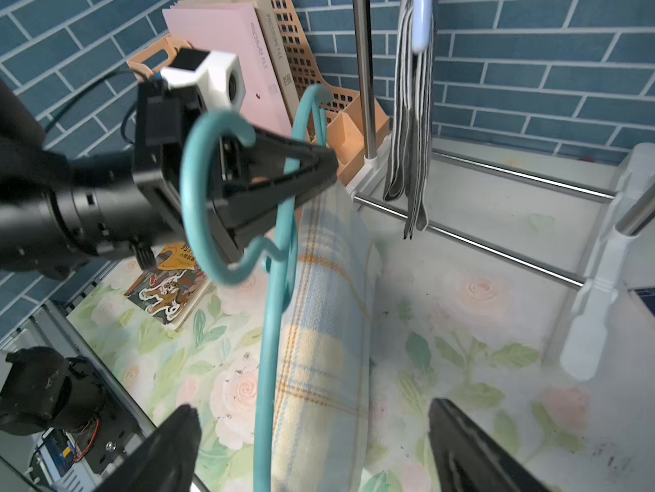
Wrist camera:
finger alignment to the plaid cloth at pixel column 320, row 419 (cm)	right by 0.9, then down by 11.0
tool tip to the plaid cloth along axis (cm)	7.4
